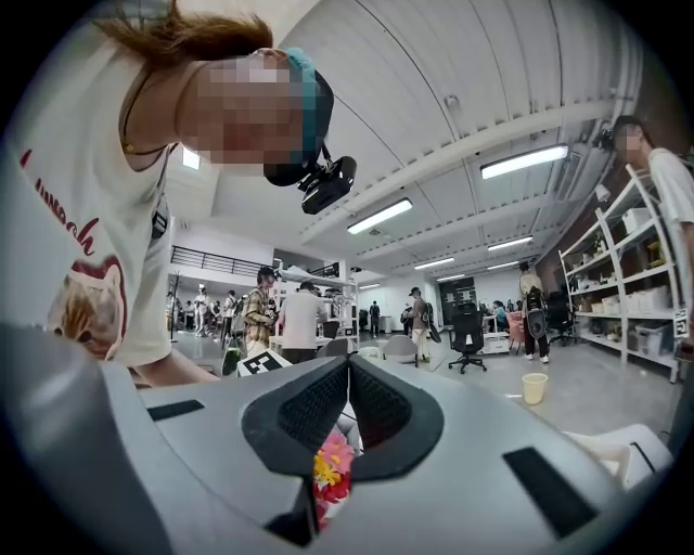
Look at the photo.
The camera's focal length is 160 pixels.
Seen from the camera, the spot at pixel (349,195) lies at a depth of 2.52 m.
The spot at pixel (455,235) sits 3.79 m from the camera.
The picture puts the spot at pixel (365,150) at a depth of 1.69 m.
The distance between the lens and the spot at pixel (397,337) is 2.05 m.
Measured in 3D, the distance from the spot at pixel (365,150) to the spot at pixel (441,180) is 1.29 m.
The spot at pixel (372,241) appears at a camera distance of 4.12 m.
